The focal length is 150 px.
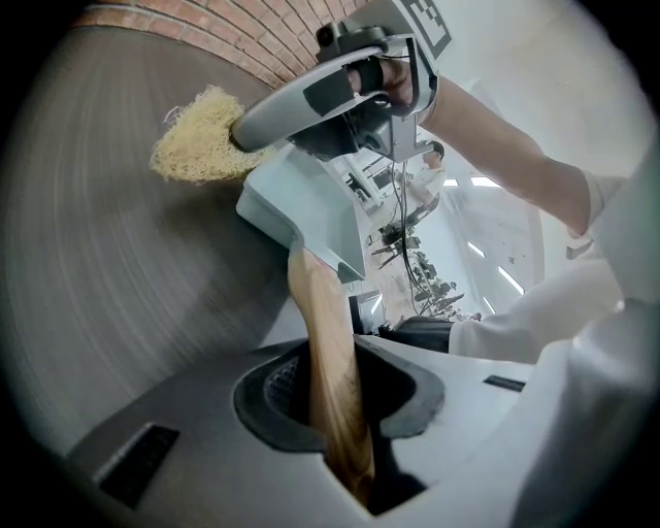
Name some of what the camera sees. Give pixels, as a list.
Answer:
- scrubber (196, 139)
- pan (309, 211)

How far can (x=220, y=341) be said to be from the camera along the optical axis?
0.218ft

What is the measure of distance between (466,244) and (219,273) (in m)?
4.79

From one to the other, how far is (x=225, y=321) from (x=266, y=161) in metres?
0.11

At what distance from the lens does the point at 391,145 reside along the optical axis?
0.12 metres

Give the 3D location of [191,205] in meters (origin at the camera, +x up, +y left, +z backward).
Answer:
(0.037, 0.094, -0.080)

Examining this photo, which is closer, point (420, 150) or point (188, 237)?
point (188, 237)

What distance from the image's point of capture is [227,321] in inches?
2.95

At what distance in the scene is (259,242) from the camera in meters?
0.12

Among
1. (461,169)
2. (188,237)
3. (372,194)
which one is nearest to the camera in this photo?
(188,237)

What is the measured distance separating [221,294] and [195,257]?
2.6 centimetres

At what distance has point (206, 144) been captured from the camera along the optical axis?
63 millimetres

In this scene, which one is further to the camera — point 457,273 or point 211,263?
point 457,273

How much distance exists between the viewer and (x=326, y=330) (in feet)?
0.24

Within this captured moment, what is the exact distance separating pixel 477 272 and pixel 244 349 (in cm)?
489.0

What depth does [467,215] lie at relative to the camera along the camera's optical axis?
340.2 cm

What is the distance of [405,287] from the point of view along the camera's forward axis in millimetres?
3087

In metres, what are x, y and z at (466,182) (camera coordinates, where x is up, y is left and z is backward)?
(2.075, -3.505, -3.057)
